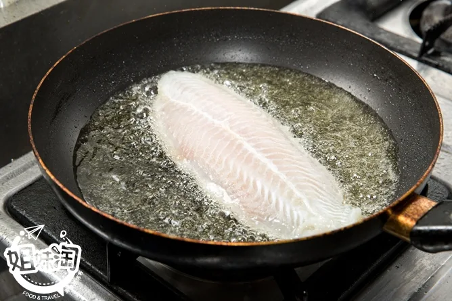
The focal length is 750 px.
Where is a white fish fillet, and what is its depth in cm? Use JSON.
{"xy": [247, 158], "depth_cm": 56.3}
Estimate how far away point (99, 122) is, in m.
0.609
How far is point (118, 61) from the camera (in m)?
0.650
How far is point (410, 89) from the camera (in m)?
0.600
